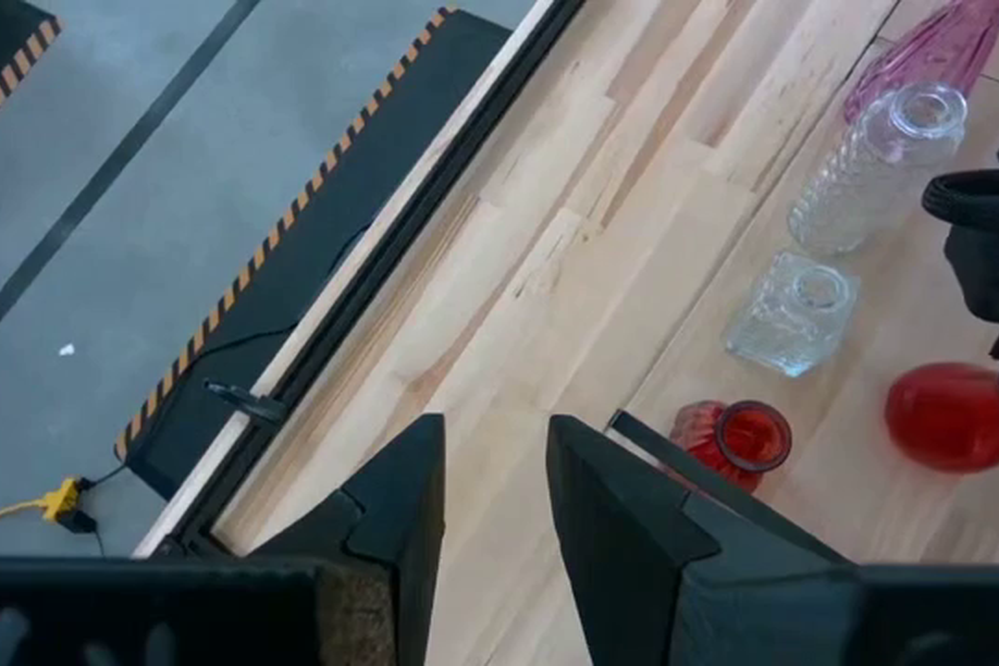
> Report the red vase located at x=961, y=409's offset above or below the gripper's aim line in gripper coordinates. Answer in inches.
4.0 inches down
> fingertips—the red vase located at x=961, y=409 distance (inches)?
around 14.6 inches
